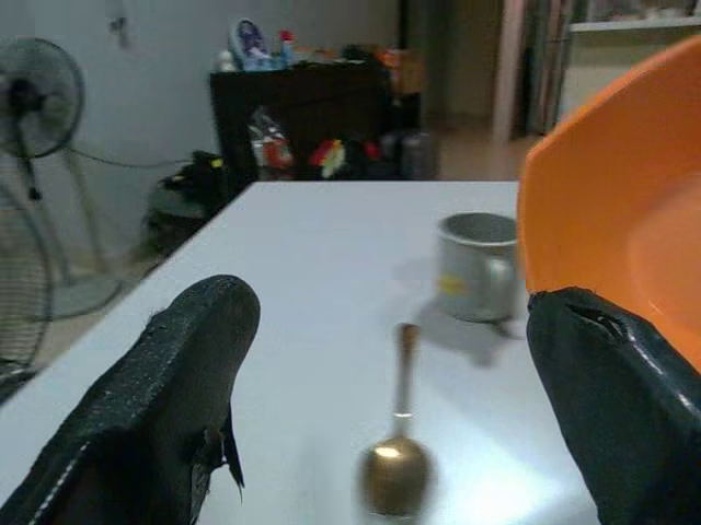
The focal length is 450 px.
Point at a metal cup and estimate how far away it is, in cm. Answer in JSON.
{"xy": [479, 281], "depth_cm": 37.5}
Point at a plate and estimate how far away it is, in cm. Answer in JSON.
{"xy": [623, 208], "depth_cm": 24.0}
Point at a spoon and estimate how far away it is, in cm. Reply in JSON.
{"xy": [399, 459], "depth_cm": 24.6}
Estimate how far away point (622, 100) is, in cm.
21.9
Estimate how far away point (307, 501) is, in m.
0.246
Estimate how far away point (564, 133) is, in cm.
22.3
